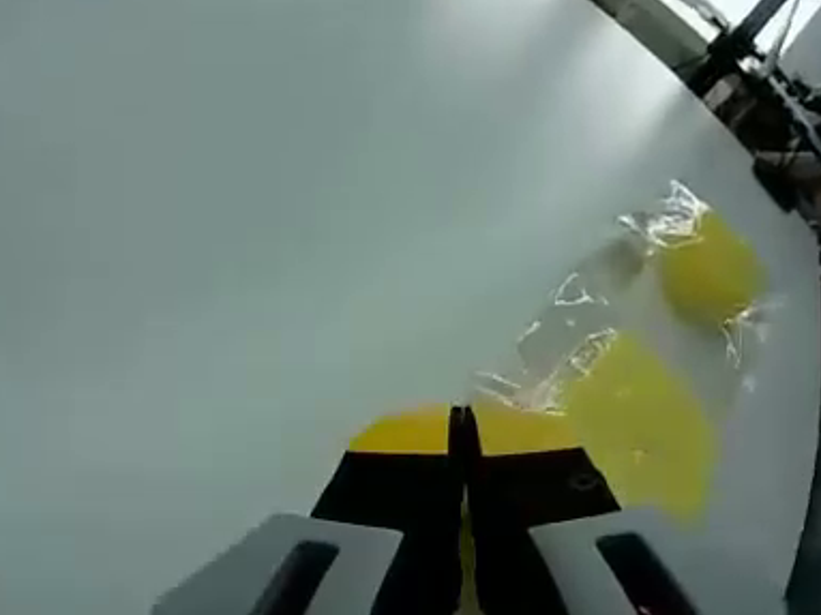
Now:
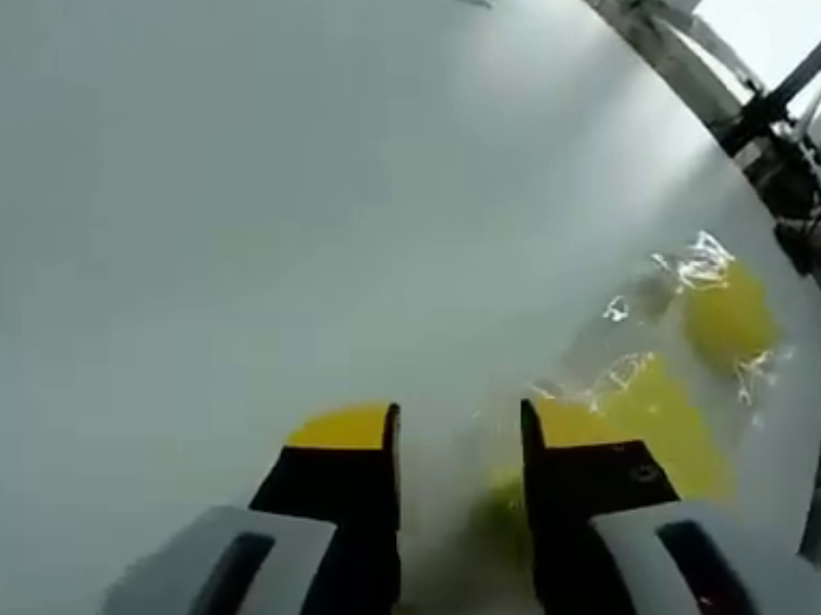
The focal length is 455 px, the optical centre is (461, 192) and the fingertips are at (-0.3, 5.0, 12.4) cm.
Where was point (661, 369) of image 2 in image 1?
[630, 345]
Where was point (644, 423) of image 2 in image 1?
[608, 410]
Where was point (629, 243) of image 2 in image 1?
[602, 197]
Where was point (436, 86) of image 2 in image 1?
[382, 70]
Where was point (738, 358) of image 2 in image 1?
[722, 315]
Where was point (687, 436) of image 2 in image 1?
[662, 414]
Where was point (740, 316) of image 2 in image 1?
[719, 271]
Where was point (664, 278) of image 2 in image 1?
[633, 240]
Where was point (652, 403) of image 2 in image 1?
[620, 387]
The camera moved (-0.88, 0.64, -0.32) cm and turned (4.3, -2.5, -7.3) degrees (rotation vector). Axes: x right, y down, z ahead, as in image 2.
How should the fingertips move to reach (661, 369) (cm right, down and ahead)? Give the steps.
Match in image 1: (630, 345)
Lens distortion: too large to triangulate
Estimated depth ≈ 16.4 cm
Right of the camera ≈ 8.2 cm
Down from the camera ≈ 7.3 cm
Offset = (right, down, depth) - fingertips = (8.2, 7.3, 16.4) - (-0.3, 5.0, 12.4) = (8.5, 2.3, 4.0) cm
If I closed now, would that point be between the fingertips? no
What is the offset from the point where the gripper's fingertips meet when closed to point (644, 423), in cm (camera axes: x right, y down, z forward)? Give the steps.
Match in image 1: (608, 410)
Lens distortion: too large to triangulate
Estimated depth ≈ 13.8 cm
Right of the camera ≈ 6.5 cm
Down from the camera ≈ 8.2 cm
Offset = (right, down, depth) - fingertips = (6.5, 8.2, 13.8) - (-0.3, 5.0, 12.4) = (6.8, 3.2, 1.4) cm
If I closed now, would that point be between the fingertips? no
